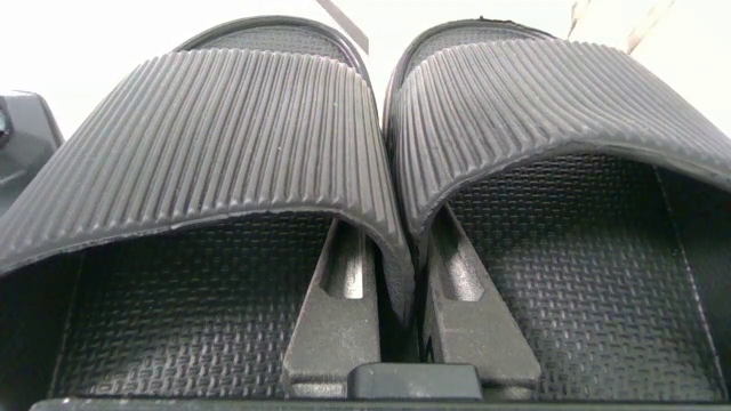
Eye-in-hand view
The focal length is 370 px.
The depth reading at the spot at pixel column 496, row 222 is 12.2 cm.
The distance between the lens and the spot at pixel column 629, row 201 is 13.0 cm.
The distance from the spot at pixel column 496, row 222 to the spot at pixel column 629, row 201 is 5.2 cm.
